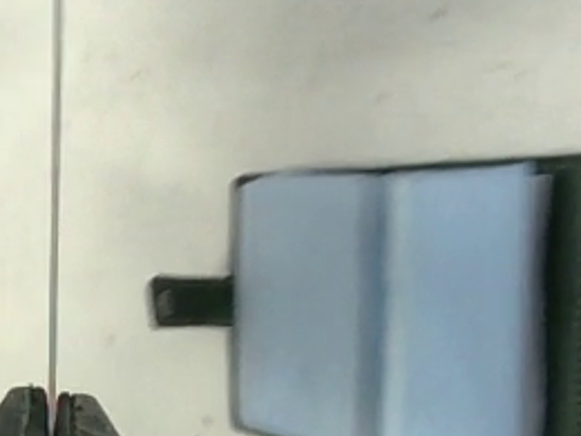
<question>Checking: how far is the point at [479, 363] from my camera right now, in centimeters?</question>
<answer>I'd say 30.0 cm.</answer>
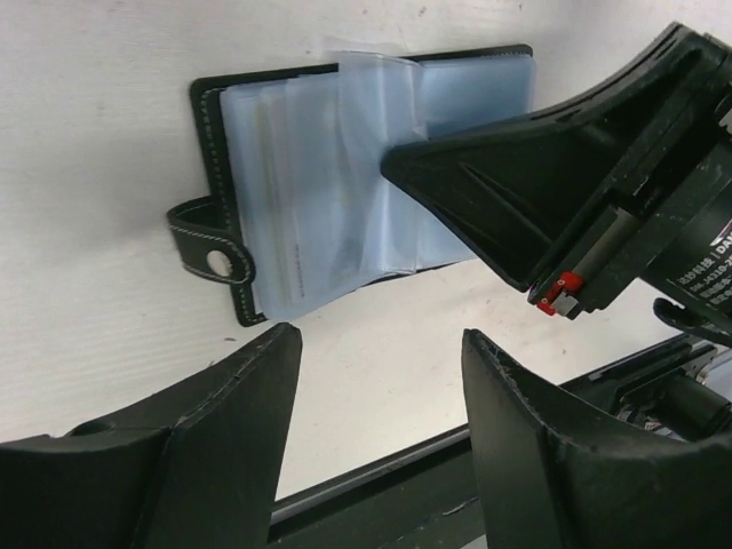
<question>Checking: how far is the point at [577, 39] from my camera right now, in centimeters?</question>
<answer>I'd say 24.7 cm.</answer>
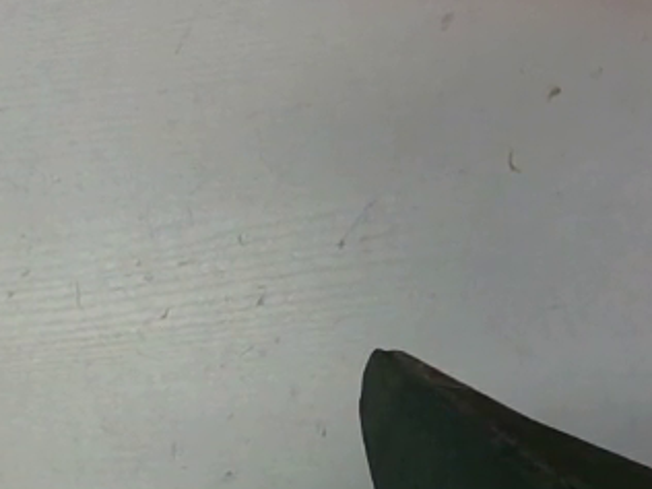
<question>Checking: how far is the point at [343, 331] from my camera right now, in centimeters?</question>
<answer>I'd say 33.7 cm.</answer>
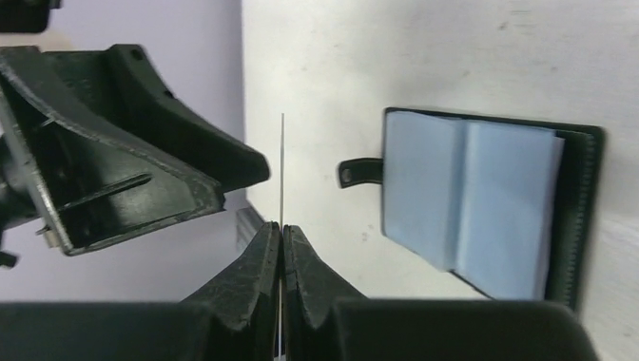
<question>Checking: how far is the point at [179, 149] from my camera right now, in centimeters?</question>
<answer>I'd say 22.1 cm.</answer>
